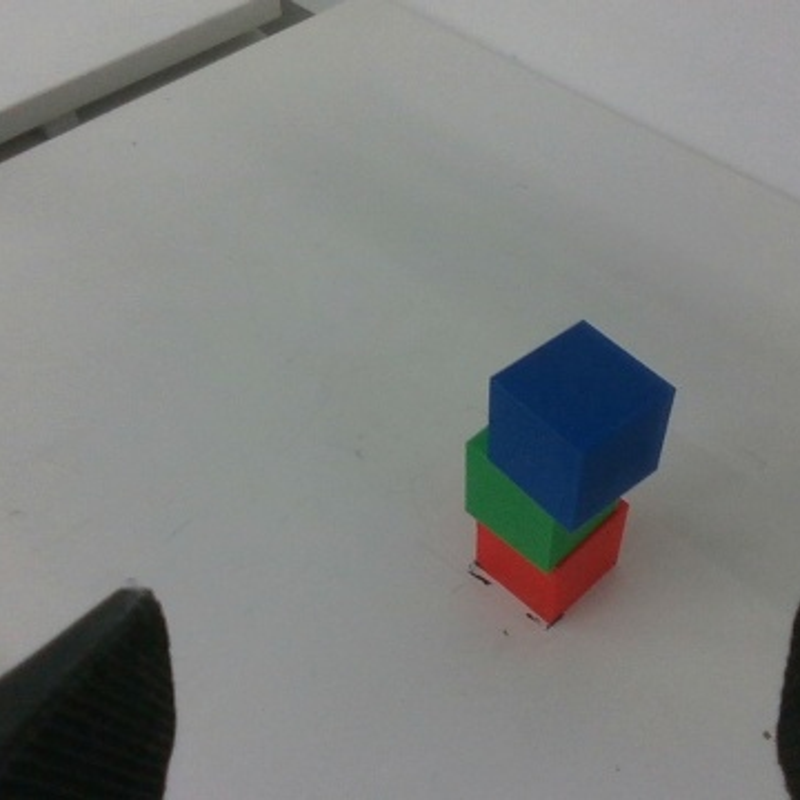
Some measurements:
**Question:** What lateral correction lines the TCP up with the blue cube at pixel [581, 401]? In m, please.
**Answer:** 0.053 meters right, more or less.

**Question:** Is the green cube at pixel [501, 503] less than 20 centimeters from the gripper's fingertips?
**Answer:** No.

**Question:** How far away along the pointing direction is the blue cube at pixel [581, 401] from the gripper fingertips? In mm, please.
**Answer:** Approximately 256 millimeters.

